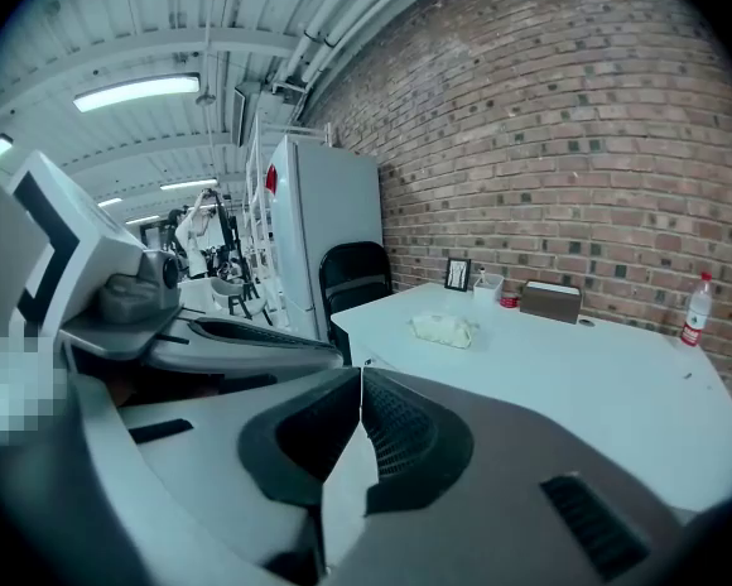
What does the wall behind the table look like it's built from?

Brick

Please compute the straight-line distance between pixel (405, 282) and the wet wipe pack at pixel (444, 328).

About 734 millimeters.

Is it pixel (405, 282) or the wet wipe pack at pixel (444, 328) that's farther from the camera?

Pixel (405, 282).

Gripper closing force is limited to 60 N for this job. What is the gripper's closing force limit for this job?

60 N

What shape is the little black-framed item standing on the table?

Rectangular

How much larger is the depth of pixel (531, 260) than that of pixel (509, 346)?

About 169 millimeters.

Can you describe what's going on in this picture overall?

A robot's gripper fills the foreground, facing a white table with a few small items on it. Behind the table are a wall, a black chair and a tall pale cabinet or fridge. On the left, an open workshop-like room stretches back under bright ceiling lights.

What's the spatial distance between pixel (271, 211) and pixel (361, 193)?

About 577 millimeters.

